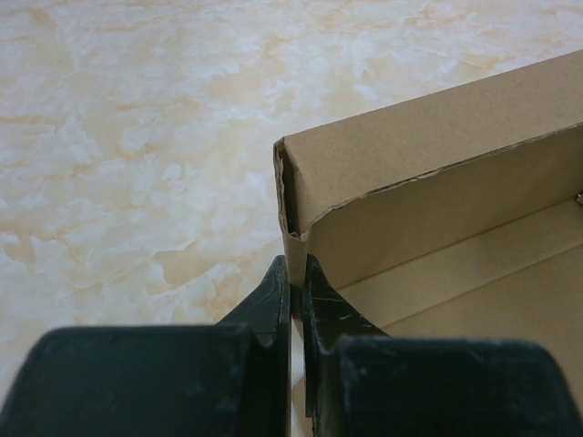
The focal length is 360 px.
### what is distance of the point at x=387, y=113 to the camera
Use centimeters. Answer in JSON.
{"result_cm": 12.2}

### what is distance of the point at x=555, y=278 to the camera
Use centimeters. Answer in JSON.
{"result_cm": 21.2}

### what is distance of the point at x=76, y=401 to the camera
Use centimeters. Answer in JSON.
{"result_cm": 3.0}

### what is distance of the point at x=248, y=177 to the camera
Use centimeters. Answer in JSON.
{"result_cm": 26.6}

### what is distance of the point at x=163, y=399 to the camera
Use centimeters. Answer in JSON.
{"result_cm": 3.0}

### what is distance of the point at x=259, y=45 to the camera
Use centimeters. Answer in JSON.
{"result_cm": 35.5}

